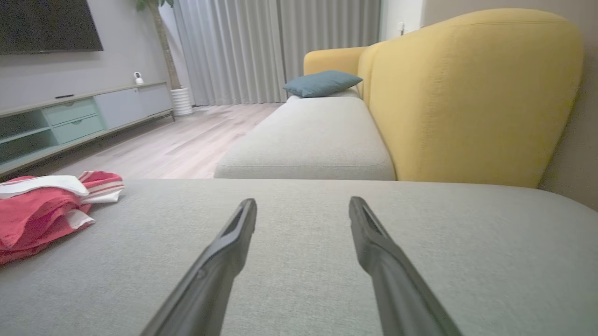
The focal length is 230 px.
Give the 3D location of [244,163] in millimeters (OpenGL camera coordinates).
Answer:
(-169, 71, -704)

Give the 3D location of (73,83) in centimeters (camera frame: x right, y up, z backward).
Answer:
(-217.3, 99.1, -210.6)

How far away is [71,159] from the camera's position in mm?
1956

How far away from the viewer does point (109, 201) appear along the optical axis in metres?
0.462

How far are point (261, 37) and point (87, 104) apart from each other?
2446 mm

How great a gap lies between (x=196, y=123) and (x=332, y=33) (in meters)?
2.263

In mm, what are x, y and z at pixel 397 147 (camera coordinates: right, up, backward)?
(290, 115, -676)

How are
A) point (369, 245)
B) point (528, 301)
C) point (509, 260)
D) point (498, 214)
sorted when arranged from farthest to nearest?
point (498, 214) → point (509, 260) → point (528, 301) → point (369, 245)

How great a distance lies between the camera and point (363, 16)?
3.072 meters

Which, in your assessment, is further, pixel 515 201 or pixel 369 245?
pixel 515 201

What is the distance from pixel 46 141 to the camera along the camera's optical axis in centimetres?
172.3

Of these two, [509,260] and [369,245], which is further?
[509,260]

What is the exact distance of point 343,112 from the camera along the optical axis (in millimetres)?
1104

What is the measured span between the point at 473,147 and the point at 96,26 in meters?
3.334

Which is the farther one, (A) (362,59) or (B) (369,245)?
(A) (362,59)

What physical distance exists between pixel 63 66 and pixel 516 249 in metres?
3.232

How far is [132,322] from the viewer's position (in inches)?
9.35

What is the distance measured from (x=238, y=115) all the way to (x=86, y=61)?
1.609m

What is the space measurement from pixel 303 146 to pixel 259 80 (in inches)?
133.75

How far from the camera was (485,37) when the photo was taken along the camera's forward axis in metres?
0.418

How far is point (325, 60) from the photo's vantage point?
8.563ft

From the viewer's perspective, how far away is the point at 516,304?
219mm

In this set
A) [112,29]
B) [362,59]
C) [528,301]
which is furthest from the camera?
[112,29]
